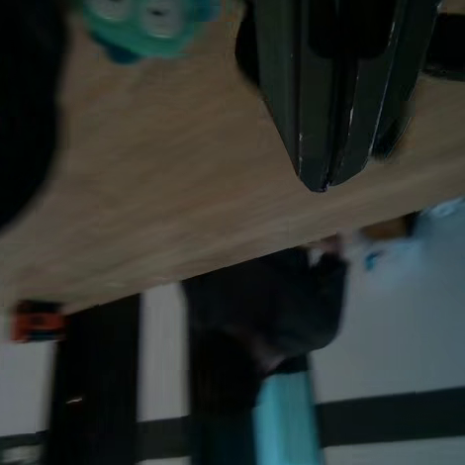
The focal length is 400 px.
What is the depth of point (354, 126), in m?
0.077
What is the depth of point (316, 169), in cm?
9.4
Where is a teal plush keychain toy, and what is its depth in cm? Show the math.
Location: (136, 24)
Edge pixels: (88, 26), (200, 26)
Span in the image = 200 - 88 = 112 px
True span ~ 6.3 cm
Distance from the camera = focal length * true span / span in the image = 400 * 6.3 / 112 = 22.5 cm
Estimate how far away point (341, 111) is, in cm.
7.5
